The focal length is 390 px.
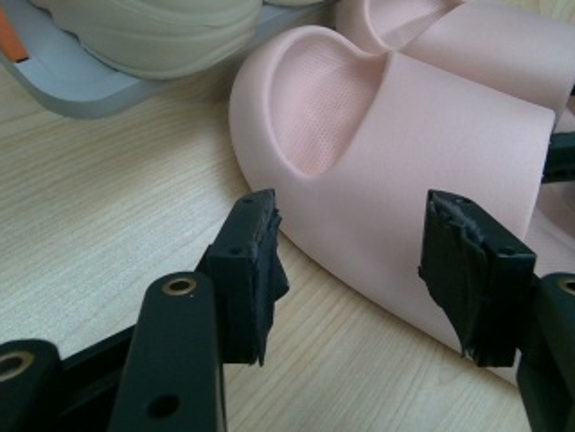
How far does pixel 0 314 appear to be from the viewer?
0.14 meters

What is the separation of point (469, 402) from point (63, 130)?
223 mm

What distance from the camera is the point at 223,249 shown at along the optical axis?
78mm

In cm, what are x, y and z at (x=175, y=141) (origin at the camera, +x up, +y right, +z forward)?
(3.5, -5.3, 18.8)

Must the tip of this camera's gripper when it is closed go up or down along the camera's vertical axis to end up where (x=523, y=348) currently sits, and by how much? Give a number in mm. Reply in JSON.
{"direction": "down", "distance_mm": 19}

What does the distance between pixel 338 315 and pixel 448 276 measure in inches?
3.78

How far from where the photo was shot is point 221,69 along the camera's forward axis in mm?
214

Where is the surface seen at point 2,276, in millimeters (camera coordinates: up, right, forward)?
(-22, -102, 145)

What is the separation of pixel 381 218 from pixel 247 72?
88 mm

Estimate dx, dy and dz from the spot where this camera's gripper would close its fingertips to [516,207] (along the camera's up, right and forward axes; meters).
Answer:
(0.009, 0.065, 0.023)

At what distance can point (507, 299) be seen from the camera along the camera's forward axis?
0.07m

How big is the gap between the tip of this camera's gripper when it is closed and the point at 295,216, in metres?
0.06

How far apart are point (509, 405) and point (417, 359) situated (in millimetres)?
56

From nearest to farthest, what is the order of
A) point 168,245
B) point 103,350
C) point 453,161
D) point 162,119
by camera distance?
point 103,350 < point 453,161 < point 168,245 < point 162,119

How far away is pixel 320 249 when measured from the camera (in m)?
0.17

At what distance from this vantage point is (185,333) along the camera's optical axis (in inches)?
2.44

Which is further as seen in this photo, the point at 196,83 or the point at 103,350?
the point at 196,83

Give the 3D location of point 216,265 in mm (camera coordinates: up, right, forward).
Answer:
(-10, -14, 76)

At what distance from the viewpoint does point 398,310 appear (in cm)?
17.4

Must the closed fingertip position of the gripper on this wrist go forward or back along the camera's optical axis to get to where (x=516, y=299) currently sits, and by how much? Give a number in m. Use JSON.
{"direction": "back", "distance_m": 0.039}

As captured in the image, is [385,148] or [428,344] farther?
[428,344]

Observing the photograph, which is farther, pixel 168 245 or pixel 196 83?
pixel 196 83

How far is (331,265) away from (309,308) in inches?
0.86

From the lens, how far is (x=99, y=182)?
16.9 cm

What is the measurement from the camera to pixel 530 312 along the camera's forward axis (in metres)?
0.07

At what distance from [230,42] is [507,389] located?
216 mm

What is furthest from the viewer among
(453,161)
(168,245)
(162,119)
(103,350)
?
(162,119)
